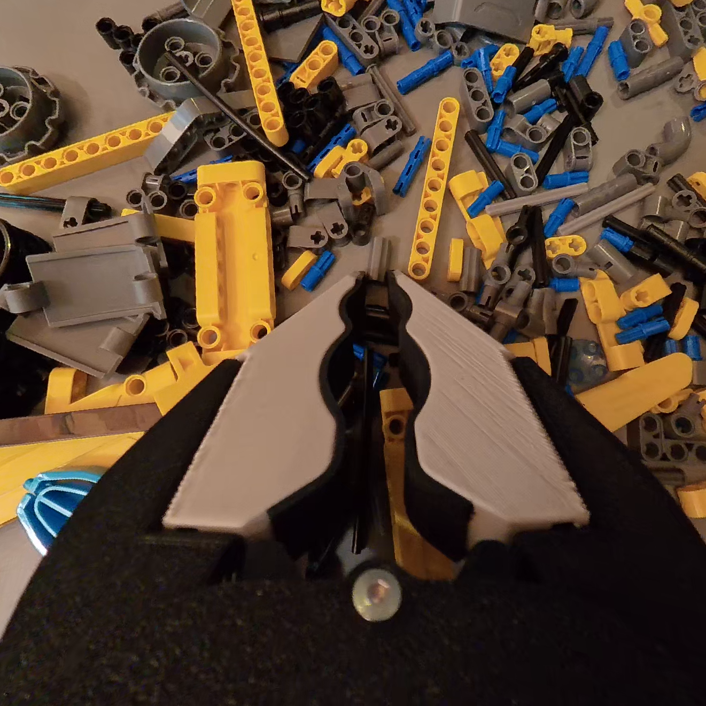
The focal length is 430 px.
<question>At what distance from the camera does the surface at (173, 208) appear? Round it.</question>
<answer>It's 16 cm away.</answer>
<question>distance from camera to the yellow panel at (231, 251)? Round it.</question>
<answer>Its depth is about 15 cm.</answer>
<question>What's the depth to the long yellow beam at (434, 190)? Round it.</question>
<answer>Looks like 15 cm.</answer>
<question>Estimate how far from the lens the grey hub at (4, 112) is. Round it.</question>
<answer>16 cm.</answer>
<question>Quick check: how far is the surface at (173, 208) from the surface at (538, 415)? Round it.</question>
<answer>The distance is about 14 cm.</answer>
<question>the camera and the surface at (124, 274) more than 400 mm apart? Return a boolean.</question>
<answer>False</answer>
